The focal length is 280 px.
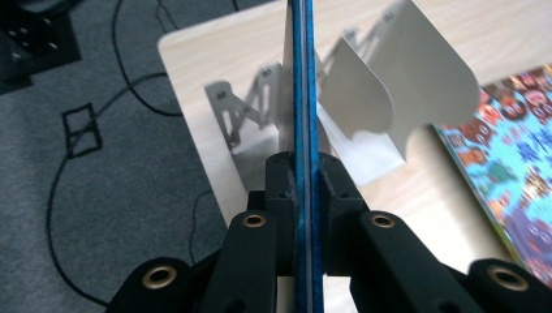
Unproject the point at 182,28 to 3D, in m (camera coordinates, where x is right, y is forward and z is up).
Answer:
(-0.411, 1.256, 0.572)

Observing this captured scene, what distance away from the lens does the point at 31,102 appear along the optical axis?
111.2 centimetres

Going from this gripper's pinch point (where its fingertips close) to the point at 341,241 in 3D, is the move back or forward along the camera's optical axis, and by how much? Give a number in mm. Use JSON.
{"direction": "back", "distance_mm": 33}

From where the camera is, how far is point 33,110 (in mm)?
1102

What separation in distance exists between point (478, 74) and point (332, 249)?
53.0 centimetres

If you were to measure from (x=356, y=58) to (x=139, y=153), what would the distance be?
0.987m

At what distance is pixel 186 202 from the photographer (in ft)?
3.336

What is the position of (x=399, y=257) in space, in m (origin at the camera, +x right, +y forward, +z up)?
(0.026, 0.058, -0.021)

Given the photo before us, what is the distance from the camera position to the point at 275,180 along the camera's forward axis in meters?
0.089

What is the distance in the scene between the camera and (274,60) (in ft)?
1.489

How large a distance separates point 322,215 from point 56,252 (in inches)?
46.55

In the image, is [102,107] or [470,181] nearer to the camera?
[470,181]

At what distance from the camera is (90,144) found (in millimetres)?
1067

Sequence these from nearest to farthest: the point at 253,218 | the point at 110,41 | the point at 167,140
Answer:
the point at 253,218
the point at 167,140
the point at 110,41

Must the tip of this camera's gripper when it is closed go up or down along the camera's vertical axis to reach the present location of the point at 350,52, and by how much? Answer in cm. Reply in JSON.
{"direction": "up", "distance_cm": 11.1}

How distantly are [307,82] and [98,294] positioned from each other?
1107mm

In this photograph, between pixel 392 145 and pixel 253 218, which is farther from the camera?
pixel 392 145

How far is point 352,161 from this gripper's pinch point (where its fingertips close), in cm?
30.8

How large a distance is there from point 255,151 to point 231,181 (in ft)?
0.177

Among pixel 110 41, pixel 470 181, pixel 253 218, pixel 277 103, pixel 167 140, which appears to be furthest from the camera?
pixel 110 41

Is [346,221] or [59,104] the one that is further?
[59,104]

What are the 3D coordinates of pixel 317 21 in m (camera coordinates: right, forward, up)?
(0.073, 0.485, 0.232)

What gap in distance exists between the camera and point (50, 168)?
1031 mm

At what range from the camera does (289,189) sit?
8.3cm

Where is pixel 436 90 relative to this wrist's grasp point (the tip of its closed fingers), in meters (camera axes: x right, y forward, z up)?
(0.164, 0.189, 0.077)

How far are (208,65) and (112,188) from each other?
0.797m

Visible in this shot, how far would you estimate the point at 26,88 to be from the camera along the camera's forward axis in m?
1.130
